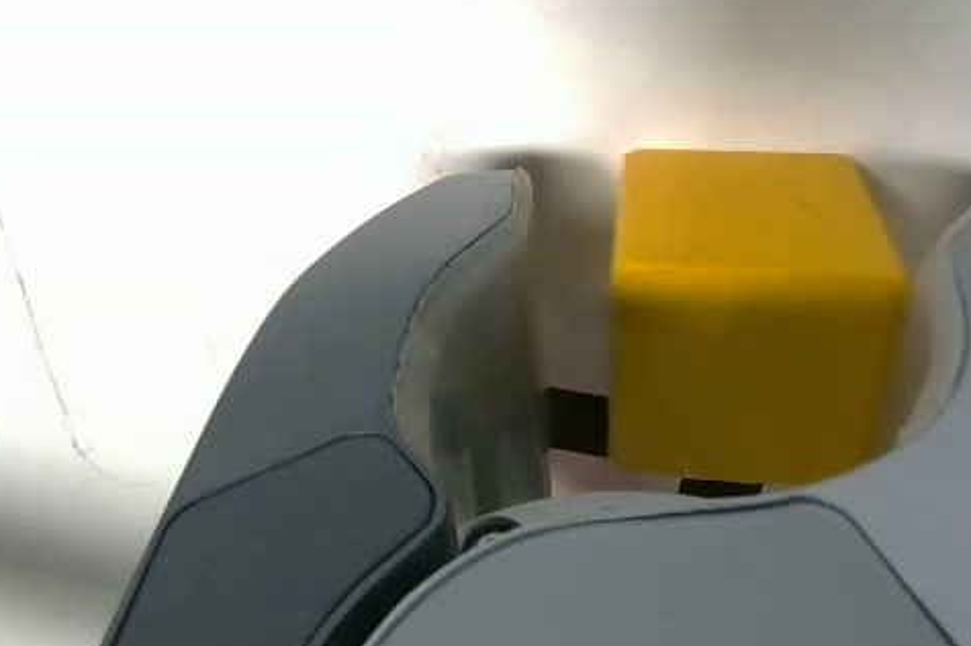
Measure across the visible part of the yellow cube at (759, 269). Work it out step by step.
Physical size ≈ 5.2 cm
Endpoints: (754, 481), (763, 154)
Size in the image = sqrt((763 - 754)^2 + (481 - 154)^2) = 327 px
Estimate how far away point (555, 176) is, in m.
0.149
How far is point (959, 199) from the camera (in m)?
0.138
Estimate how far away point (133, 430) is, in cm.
20.6
